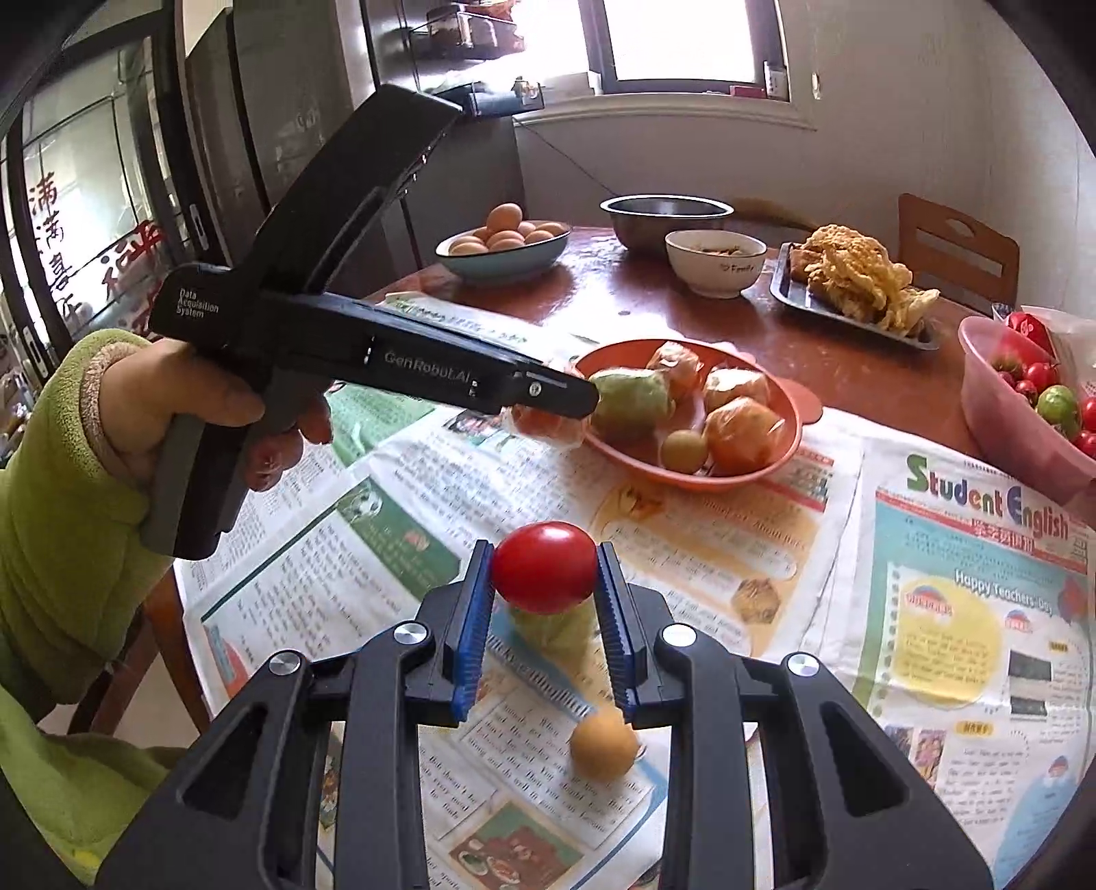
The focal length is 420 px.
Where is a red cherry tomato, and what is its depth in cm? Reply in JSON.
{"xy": [542, 567], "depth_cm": 10.8}
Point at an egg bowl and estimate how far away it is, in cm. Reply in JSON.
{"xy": [519, 263], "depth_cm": 47.3}
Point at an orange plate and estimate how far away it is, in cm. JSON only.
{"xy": [789, 397], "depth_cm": 23.3}
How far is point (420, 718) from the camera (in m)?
0.063
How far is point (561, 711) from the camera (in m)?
0.149
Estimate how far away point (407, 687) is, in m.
0.065
